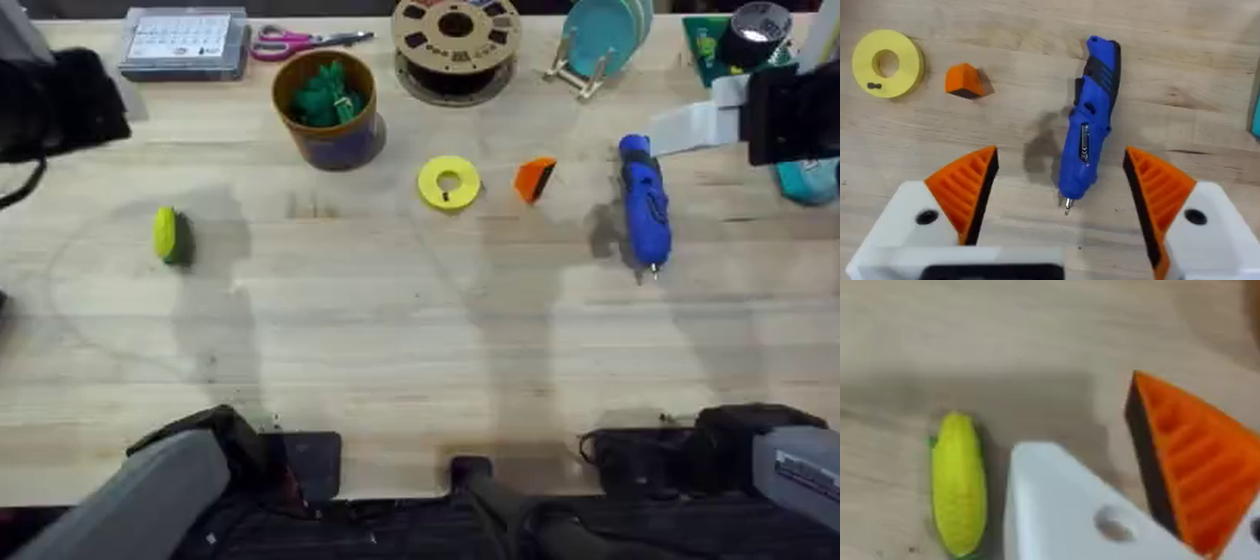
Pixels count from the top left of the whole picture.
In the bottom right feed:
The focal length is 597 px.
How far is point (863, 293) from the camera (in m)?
0.397
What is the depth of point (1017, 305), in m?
0.398
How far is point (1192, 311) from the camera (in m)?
0.405
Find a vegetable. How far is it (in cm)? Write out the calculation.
Location: (960, 485)
Edges: (930, 491), (988, 489)
Span in the image = √((988 − 930)² + (491 − 489)²) = 58 px
Real span ≈ 3.4 cm
Depth = focal length × real span / span in the image = 597 × 3.4 / 58 = 35.0 cm
